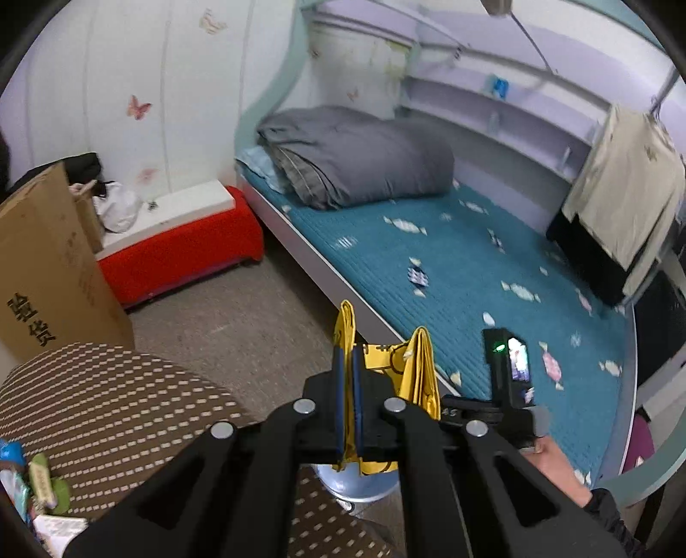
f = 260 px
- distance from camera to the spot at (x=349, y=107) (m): 1.349
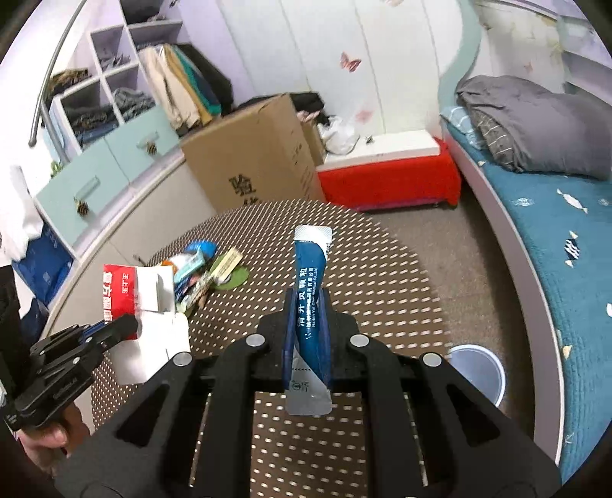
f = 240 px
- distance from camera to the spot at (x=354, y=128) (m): 1.358
